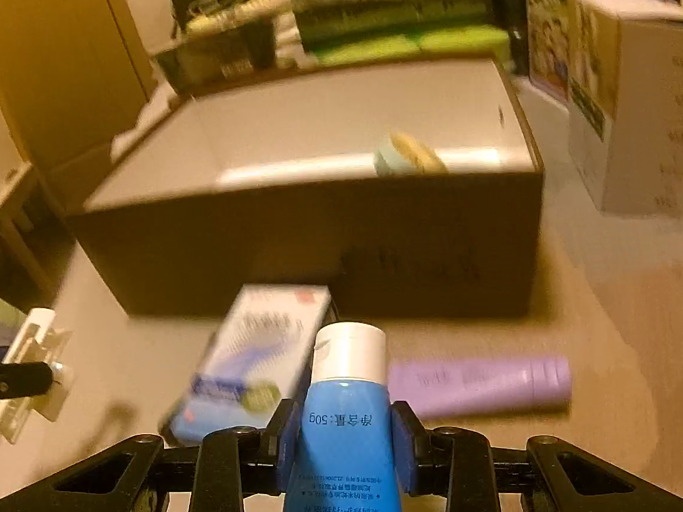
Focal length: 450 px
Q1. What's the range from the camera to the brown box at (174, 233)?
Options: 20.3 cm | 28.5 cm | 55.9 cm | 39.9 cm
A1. 28.5 cm

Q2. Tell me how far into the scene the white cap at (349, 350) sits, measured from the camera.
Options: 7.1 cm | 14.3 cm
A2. 14.3 cm

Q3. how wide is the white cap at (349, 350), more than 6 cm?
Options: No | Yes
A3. No

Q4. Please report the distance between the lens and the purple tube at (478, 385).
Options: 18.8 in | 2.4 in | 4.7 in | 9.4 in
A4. 9.4 in

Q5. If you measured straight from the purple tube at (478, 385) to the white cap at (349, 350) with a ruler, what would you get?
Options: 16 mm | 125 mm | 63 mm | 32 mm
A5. 125 mm

